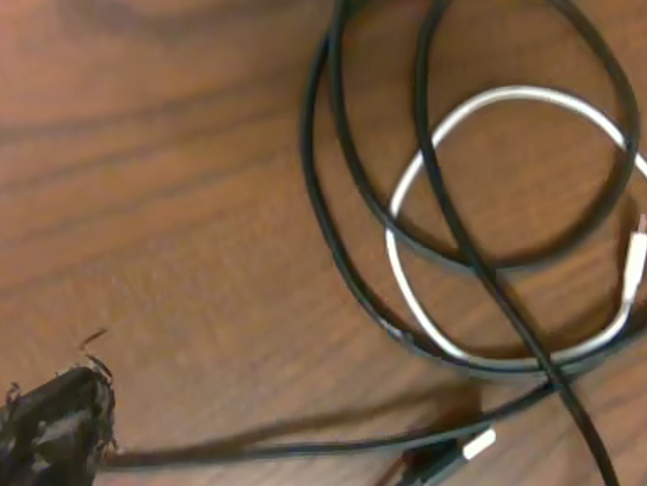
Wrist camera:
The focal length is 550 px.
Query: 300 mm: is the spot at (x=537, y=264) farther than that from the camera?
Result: No
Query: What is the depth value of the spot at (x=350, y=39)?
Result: 201 mm
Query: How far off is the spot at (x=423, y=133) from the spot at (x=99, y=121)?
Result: 117 mm
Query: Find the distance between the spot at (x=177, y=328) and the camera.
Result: 205 mm
